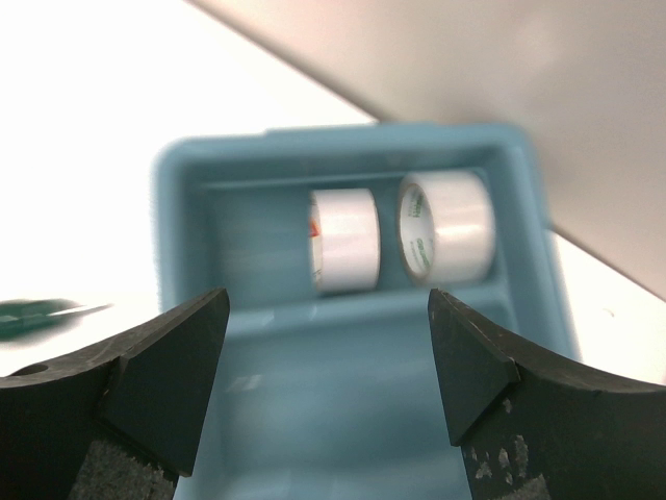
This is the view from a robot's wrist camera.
Prompt: If you cut the picture in two and binned the half with the short green-handled screwdriver @ 22,317, which half, left or right, did you bin?
Response: left

Prompt: If I tell a helper to swap the tape roll @ 343,214 with the short green-handled screwdriver @ 22,317, in which direction would they carry the short green-handled screwdriver @ 22,317 across the image, left or right?
Response: right

Prompt: Treated as a south-up map, would the short green-handled screwdriver @ 22,317 lie to the north of the tape roll @ 343,214?
Response: yes

